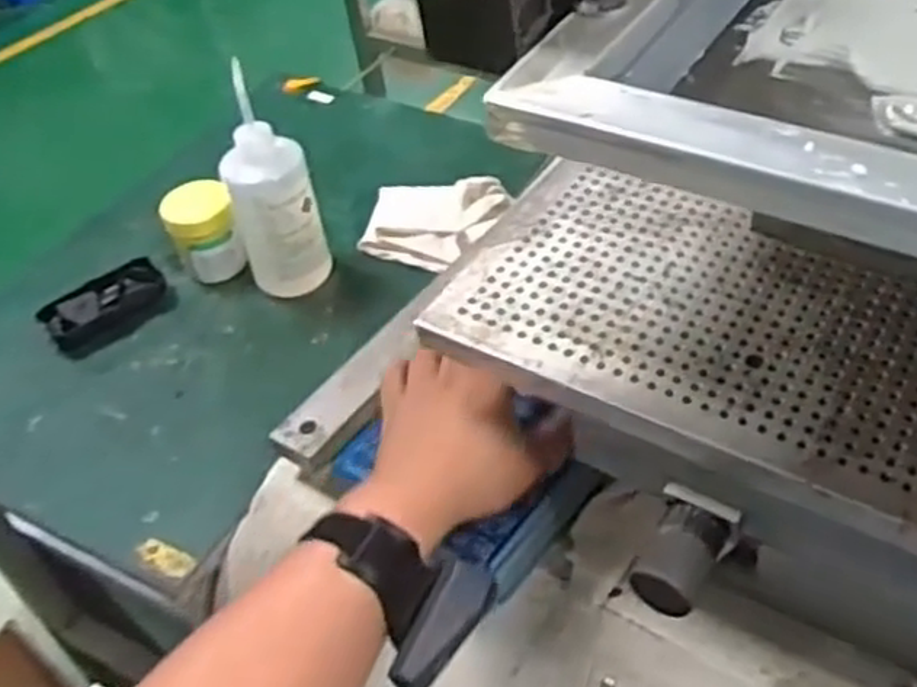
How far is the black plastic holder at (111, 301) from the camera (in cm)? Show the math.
Opposite edges: (48, 338), (166, 277)
Real size ≈ 12.2 cm
Size in the image = √((166 − 48)² + (338 − 277)²) = 133 px
Focal length ≈ 970 px
Distance = focal length × real size / size in the image = 970 × 12.2 / 133 = 89.0 cm
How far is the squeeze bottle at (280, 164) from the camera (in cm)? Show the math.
Opposite edges: (232, 58), (302, 298)
Real size ≈ 22.5 cm
Size in the image = √((302 − 232)² + (298 − 58)²) = 250 px
Distance = focal length × real size / size in the image = 970 × 22.5 / 250 = 87.3 cm
